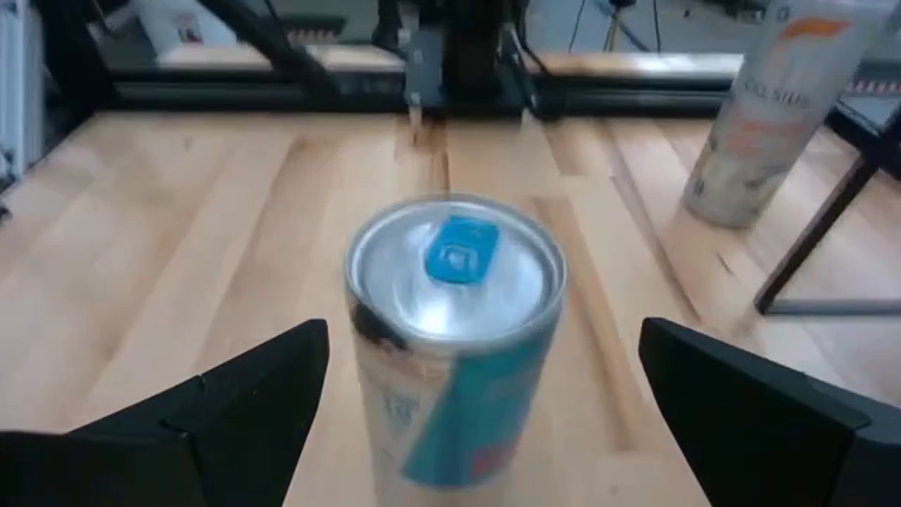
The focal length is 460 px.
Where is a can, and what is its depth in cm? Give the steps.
Position in the image: (455, 269)
Endpoints: (356, 351), (548, 348)
Size in pixels = √((548 - 356)² + (351 - 348)²) = 192 px
Actual size ≈ 4.5 cm
Distance = focal length · actual size / size in pixels = 460 · 4.5 / 192 = 10.8 cm
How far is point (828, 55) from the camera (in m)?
0.249
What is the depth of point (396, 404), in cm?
11.2
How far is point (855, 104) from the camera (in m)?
0.454
